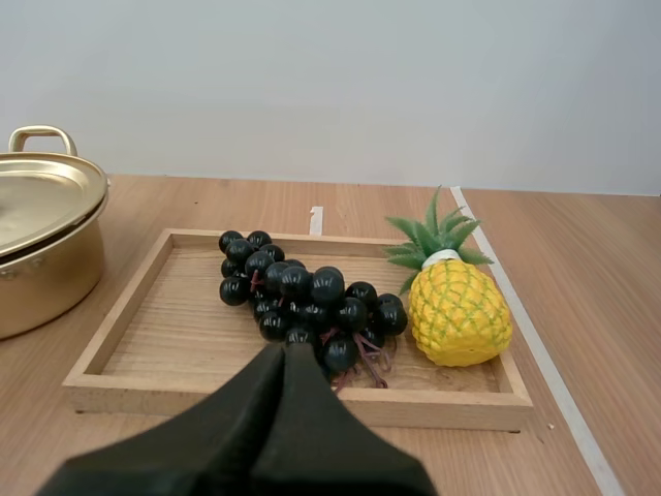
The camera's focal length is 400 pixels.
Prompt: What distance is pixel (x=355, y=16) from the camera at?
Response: 379 millimetres.

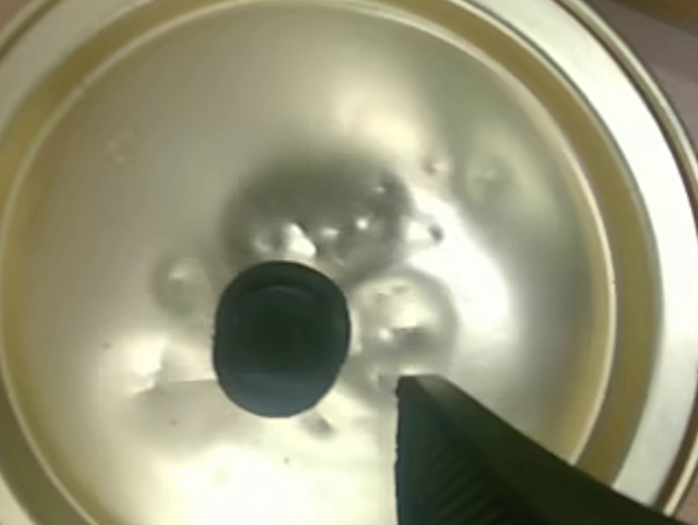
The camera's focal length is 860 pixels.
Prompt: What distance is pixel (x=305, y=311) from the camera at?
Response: 150 millimetres.

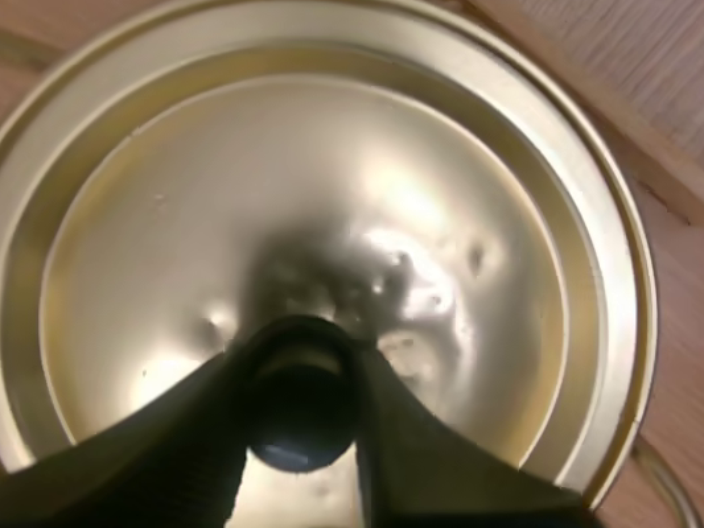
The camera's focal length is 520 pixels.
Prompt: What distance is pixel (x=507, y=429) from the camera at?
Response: 141 millimetres.

